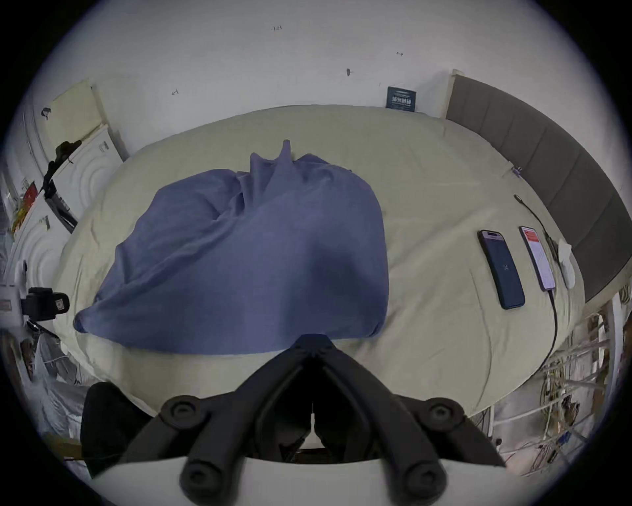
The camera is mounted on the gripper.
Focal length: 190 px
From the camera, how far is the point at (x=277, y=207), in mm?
264 mm
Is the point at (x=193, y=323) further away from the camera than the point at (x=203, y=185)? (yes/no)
no
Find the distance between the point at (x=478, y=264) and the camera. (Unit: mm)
224 mm
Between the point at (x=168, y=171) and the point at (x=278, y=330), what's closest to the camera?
the point at (x=278, y=330)
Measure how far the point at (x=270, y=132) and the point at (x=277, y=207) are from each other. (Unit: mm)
395 mm
